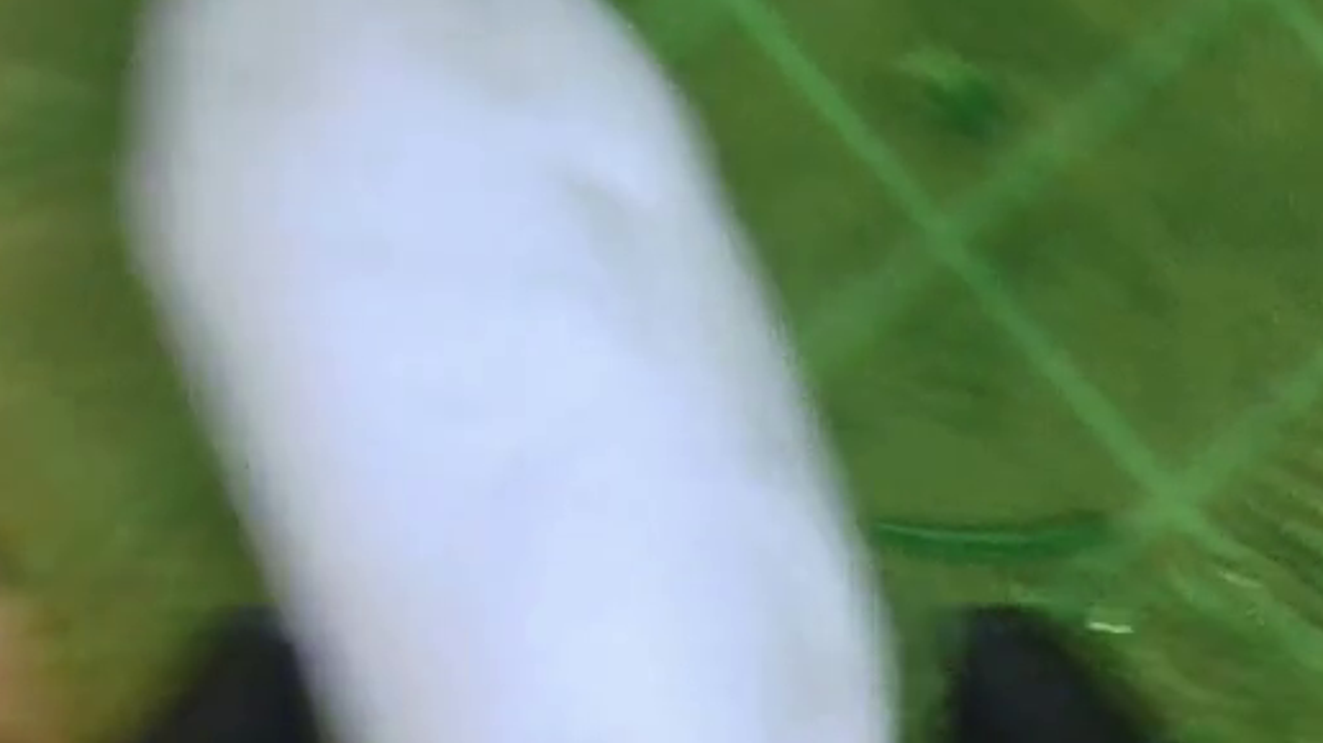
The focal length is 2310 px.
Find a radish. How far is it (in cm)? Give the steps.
Position in the image: (488, 406)
Opposite edges: (271, 581), (797, 372)
Span in pixels = sqrt((797 - 271)**2 + (581 - 372)**2) = 566 px
Physical span ~ 5.2 cm
Depth = focal length * physical span / span in pixels = 2310 * 5.2 / 566 = 21.2 cm
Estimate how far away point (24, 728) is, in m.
0.222
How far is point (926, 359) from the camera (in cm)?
24.6
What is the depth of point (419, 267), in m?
0.197
